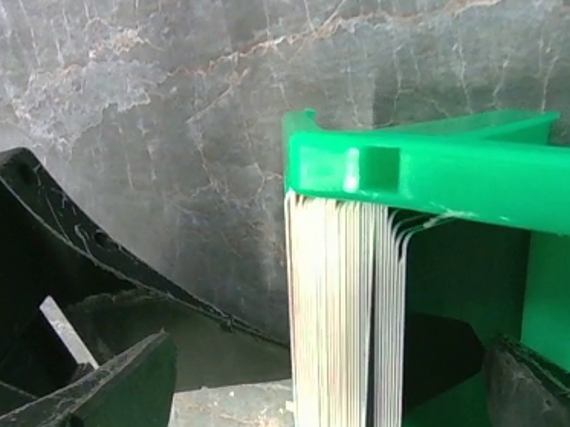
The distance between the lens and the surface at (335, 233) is 5 inches.
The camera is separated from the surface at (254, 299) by 9 inches.
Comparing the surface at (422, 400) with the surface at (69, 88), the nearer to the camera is the surface at (422, 400).
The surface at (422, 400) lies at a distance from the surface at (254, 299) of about 4 inches.
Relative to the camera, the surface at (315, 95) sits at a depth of 7 inches.
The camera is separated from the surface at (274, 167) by 8 inches.
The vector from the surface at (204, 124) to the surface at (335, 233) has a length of 5 inches.
